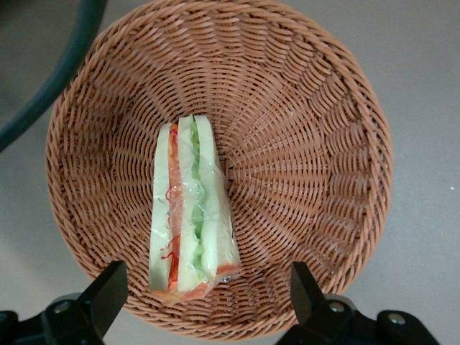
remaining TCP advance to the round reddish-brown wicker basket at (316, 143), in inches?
Estimated 4.2 in.
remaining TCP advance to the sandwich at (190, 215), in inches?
Estimated 1.2 in.
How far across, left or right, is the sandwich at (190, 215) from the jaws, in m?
Approximately 0.016 m to the left.
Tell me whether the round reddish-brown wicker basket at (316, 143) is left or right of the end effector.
Pretty sure it's right.
